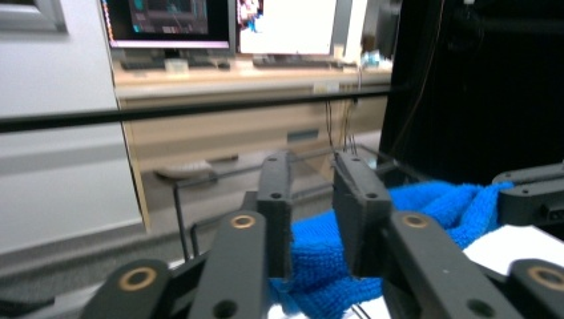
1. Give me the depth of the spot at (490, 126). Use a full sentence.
The z-distance from the camera to the spot at (490, 126) is 137.0 cm.
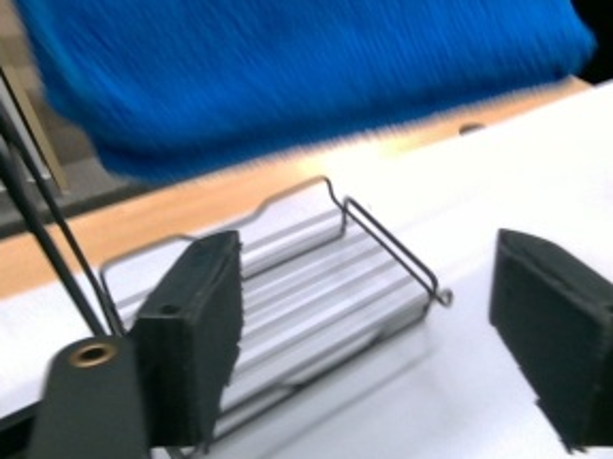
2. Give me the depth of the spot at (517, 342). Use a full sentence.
The z-distance from the camera to the spot at (517, 342) is 8.9 cm.
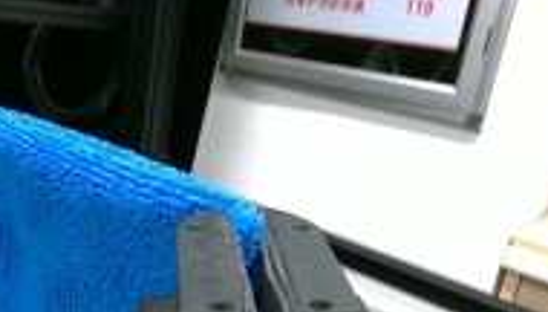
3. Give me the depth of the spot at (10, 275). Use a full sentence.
The z-distance from the camera to the spot at (10, 275) is 17.3 cm.
